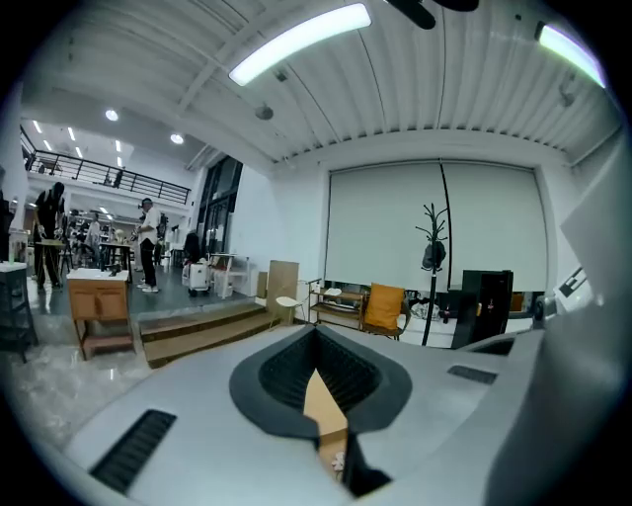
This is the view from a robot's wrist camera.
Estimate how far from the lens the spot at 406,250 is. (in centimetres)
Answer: About 179.4 centimetres.
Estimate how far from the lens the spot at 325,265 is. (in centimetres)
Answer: About 234.3 centimetres.
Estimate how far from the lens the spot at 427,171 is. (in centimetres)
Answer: About 168.1 centimetres.
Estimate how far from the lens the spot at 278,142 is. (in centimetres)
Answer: About 209.8 centimetres.
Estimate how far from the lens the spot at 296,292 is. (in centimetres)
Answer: About 229.7 centimetres.
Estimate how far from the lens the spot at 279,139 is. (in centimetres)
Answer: About 202.7 centimetres.
